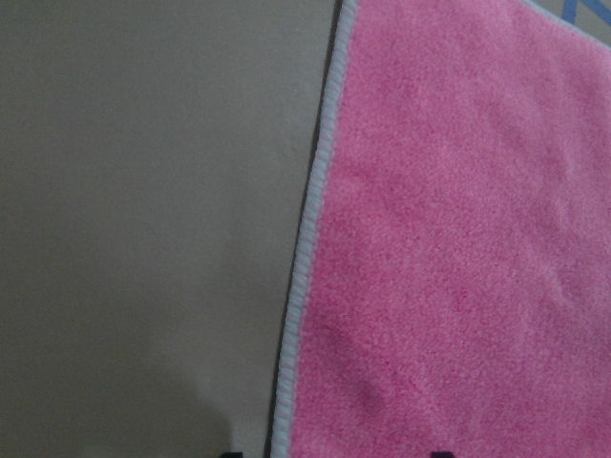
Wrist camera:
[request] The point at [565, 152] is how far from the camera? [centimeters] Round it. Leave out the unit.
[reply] 23
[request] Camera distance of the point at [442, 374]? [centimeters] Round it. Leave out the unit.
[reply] 19
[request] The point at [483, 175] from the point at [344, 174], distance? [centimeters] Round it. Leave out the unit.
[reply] 7
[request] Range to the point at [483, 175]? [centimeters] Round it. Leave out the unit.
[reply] 21
